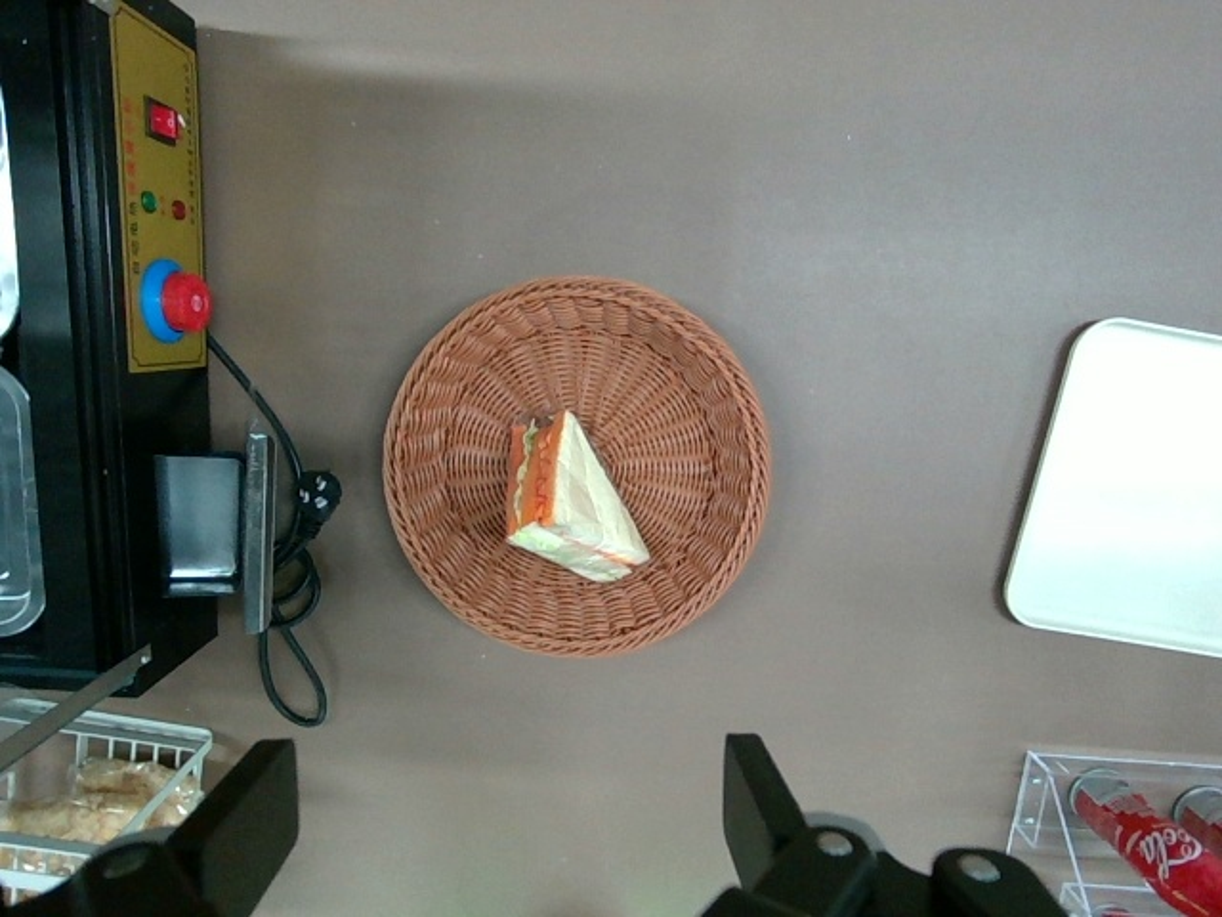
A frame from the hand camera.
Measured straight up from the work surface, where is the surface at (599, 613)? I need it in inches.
Its height is 1.2 inches.
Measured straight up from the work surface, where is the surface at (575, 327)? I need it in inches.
Its height is 0.7 inches.
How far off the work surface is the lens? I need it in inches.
It's 23.8 inches up.
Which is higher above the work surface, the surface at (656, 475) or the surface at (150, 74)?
It's the surface at (150, 74).
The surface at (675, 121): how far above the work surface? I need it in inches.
It's 0.0 inches up.
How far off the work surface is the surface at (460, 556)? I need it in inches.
It's 1.0 inches up.
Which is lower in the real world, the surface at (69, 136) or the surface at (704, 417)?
It's the surface at (704, 417).
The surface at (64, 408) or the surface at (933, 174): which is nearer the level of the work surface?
The surface at (933, 174) is lower.
